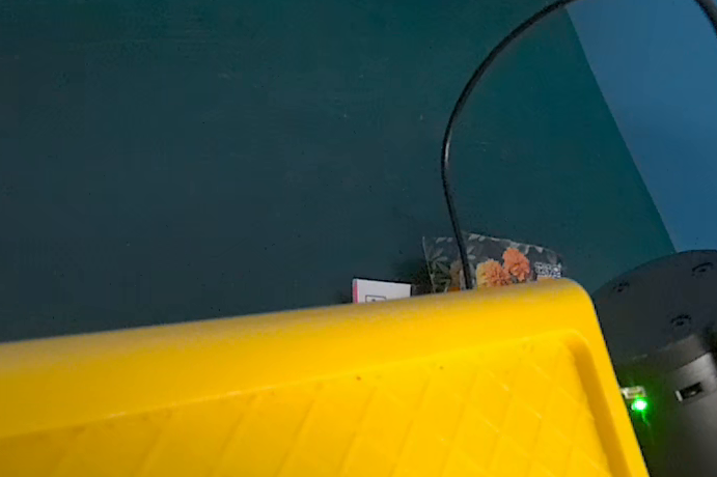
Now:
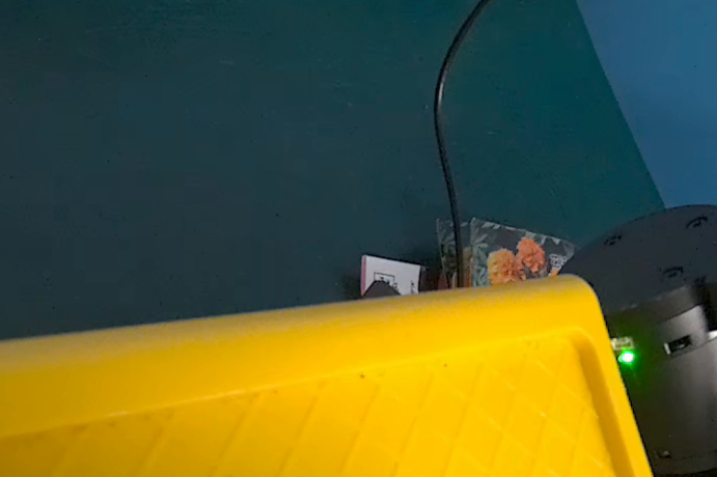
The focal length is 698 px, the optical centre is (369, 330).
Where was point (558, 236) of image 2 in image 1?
[547, 247]
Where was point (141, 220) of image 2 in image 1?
[138, 232]
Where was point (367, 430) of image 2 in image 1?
[364, 431]
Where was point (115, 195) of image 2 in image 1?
[112, 207]
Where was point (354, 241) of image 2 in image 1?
[348, 251]
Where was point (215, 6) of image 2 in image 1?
[210, 21]
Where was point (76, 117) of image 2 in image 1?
[72, 131]
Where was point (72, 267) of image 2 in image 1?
[69, 279]
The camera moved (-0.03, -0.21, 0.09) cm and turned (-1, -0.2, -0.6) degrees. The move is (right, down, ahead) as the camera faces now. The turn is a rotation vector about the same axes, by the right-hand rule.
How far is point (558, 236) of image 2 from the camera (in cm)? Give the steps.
In image 1: (547, 247)
Lens distortion: small
Without the rotation = (547, 247) rotated by (1, 0.2, 0.6) degrees = (551, 236)
Disparity in x = 551 - 558 = -7 px, too small to triangulate
Depth by eye ≈ 50.1 cm
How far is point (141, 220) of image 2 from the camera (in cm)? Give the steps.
In image 1: (138, 232)
Lens distortion: small
Without the rotation = (138, 232) rotated by (1, 0.2, 0.6) degrees = (141, 217)
Disparity in y = 217 - 220 = -3 px, too small to triangulate
Depth by eye ≈ 33.4 cm
